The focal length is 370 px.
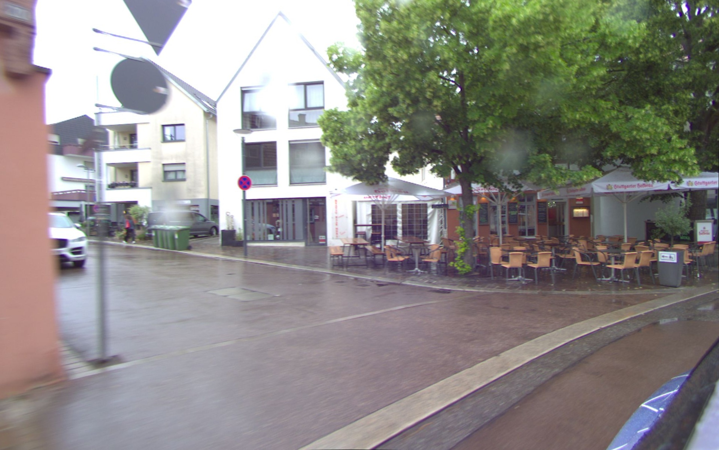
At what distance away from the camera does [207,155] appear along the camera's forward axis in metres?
27.6

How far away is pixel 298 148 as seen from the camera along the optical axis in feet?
74.6

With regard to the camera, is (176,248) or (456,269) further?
(176,248)

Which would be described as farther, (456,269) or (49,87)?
(456,269)

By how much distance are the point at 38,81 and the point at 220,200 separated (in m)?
16.4

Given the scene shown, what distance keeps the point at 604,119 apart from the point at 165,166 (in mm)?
27645

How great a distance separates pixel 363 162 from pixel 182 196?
20950 millimetres

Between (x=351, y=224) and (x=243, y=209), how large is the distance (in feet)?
18.4

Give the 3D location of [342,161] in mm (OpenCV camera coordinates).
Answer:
(-374, -1657, 10865)

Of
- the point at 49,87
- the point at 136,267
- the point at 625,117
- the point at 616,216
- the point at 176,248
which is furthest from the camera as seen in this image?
the point at 616,216

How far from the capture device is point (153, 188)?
90.9ft

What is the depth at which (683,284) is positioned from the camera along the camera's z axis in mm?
8006

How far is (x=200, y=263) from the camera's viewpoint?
12269 mm

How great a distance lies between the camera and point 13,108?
10.3ft

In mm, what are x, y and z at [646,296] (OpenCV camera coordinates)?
(5455, 1366, 6953)

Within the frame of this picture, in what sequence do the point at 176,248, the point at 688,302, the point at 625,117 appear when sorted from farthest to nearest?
the point at 176,248 > the point at 625,117 > the point at 688,302

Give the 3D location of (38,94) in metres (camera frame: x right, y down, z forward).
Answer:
(-3.36, -1.29, 3.95)

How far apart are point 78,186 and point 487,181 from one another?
2015 inches

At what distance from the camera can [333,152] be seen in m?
11.0

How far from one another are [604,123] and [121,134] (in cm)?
3305

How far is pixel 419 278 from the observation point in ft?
31.3

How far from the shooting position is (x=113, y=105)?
3845 mm

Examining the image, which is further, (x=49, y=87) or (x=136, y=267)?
(x=136, y=267)
